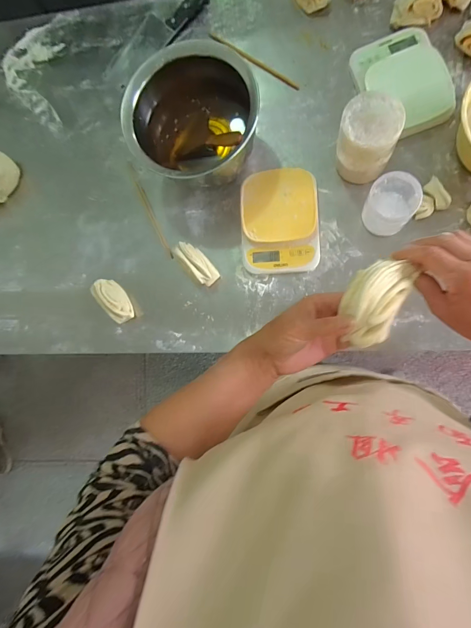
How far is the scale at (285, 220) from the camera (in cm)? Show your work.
Opposite edges: (281, 168), (281, 273)
Real span ≈ 20.4 cm
Apparent span = 273 − 168 = 105 px
Focal length ≈ 320 px
Depth = focal length × real span ÷ apparent span = 320 × 20.4 ÷ 105 = 62.2 cm
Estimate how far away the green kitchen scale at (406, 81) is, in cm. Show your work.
Opposite edges: (386, 36), (427, 129)
Real span ≈ 19.2 cm
Apparent span = √((427 − 386)² + (129 − 36)²) = 102 px
Depth = focal length × real span ÷ apparent span = 320 × 19.2 ÷ 102 = 60.2 cm
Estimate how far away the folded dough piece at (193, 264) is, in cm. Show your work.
Opposite edges: (177, 243), (214, 283)
Real span ≈ 10.7 cm
Apparent span = √((214 − 177)² + (283 − 243)²) = 54 px
Depth = focal length × real span ÷ apparent span = 320 × 10.7 ÷ 54 = 63.4 cm
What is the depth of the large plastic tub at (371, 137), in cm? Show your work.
Opposite edges: (386, 94), (347, 181)
Real span ≈ 16.8 cm
Apparent span = √((386 − 347)² + (181 − 94)²) = 95 px
Depth = focal length × real span ÷ apparent span = 320 × 16.8 ÷ 95 = 56.6 cm
